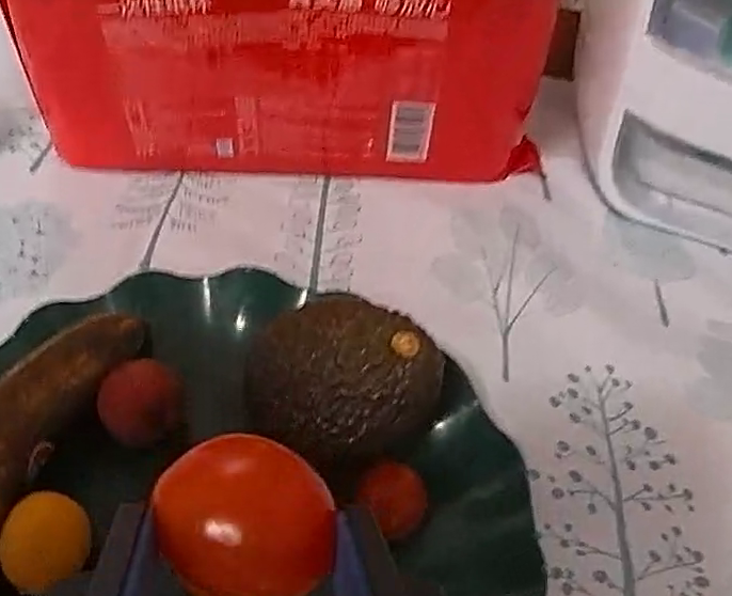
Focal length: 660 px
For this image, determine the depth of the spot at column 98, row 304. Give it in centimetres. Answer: About 26.2 cm.
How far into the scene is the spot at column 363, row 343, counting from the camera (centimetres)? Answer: About 20.4 cm.
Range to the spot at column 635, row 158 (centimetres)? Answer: About 34.8 cm.
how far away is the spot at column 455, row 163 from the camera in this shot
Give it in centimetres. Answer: About 36.3 cm.
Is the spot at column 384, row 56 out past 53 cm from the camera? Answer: No.
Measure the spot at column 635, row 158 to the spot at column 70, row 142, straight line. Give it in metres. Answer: About 0.326 m.
